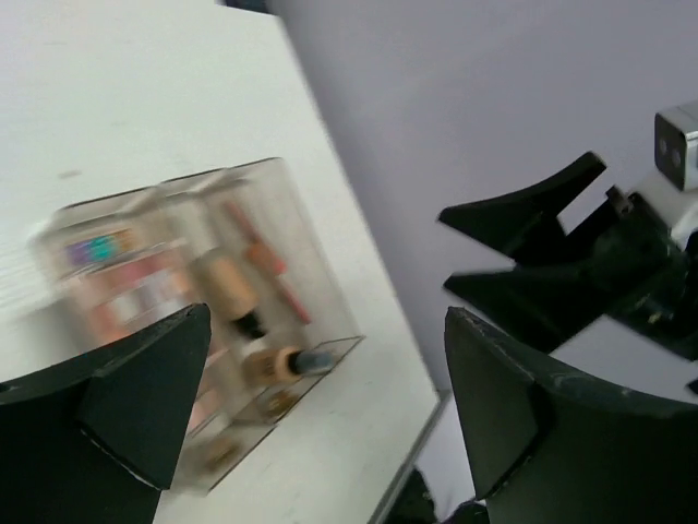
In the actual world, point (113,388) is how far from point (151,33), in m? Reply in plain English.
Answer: approx 0.47 m
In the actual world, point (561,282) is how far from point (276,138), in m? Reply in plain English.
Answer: approx 0.41 m
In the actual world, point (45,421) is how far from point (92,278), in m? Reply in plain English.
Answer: approx 0.24 m
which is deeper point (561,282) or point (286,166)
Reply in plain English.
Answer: That would be point (286,166).
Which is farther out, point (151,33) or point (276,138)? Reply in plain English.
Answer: The farther one is point (276,138).
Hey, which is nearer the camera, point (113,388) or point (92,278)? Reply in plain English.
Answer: Point (113,388) is closer.
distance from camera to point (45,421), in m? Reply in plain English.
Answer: Close to 0.07 m.
